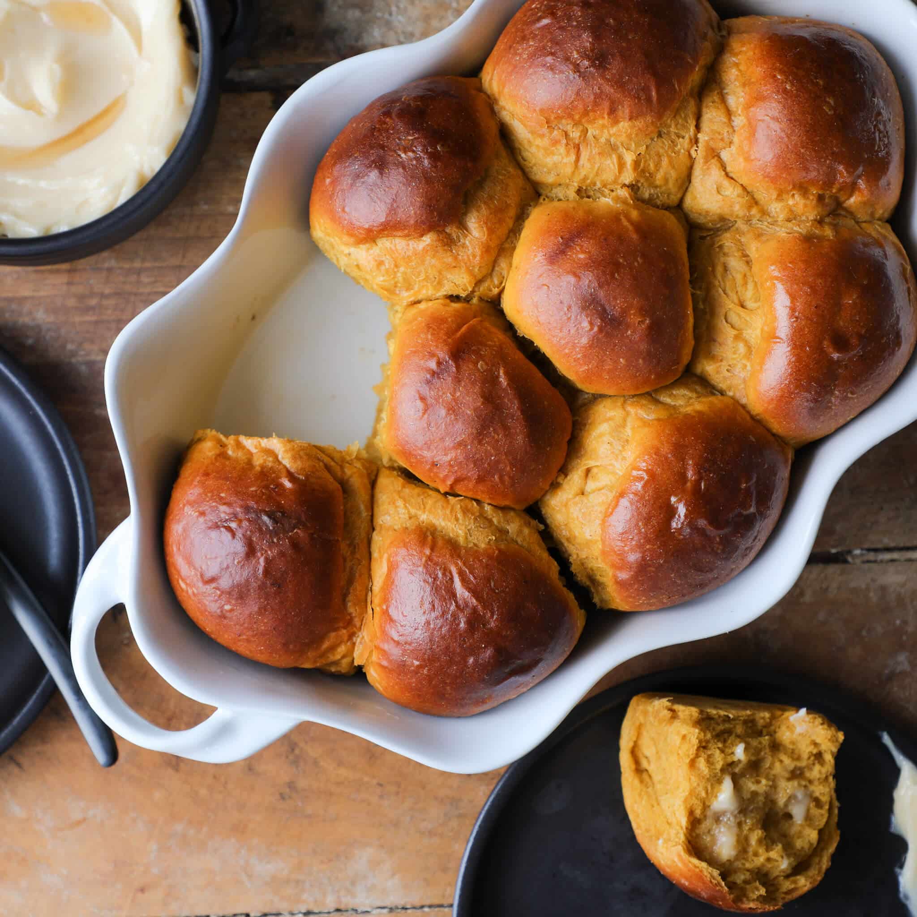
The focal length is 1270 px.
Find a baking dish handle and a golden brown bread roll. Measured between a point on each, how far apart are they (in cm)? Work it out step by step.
Baking dish handle: pixel (111, 705), depth ~ 38.5 cm
Golden brown bread roll: pixel (665, 495), depth ~ 36.3 cm
Difference in the image plane ~ 17.7 cm
Depth difference = 38.5 - 36.3 = 2.2 cm
Straight-line distance = sqrt(difference in the image plane**2 + depth difference**2) = sqrt(17.7**2 + 2.2**2) = 17.8 cm
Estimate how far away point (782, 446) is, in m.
0.382
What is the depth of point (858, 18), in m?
0.390
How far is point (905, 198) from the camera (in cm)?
39.2
